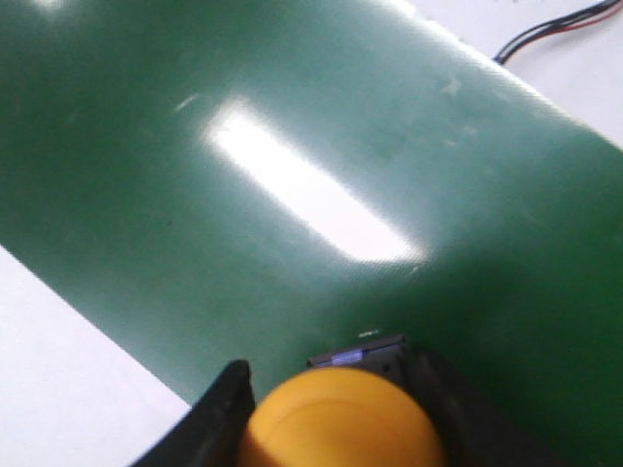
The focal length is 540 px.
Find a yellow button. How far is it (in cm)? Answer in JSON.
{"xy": [341, 453], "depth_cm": 8.4}
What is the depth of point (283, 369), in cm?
17.9
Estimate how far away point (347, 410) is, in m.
0.09
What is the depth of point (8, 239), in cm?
19.2
